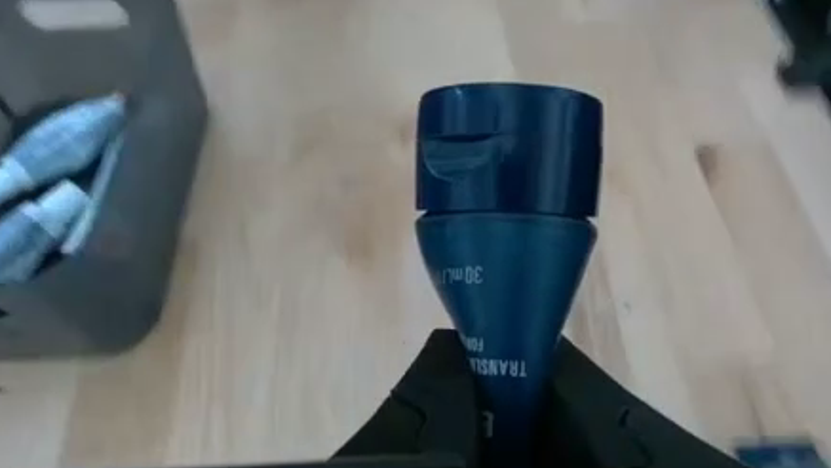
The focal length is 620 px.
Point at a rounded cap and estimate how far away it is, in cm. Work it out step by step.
Location: (508, 134)
Edge pixels: (417, 146), (599, 151)
Apparent span = sqrt((599 - 417)^2 + (151 - 146)^2) = 182 px
True span: about 2.6 cm
Distance from the camera = focal length * true span / apparent span = 620 * 2.6 / 182 = 8.9 cm
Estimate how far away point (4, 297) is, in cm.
23.8
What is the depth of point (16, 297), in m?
0.239
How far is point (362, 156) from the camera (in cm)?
36.2
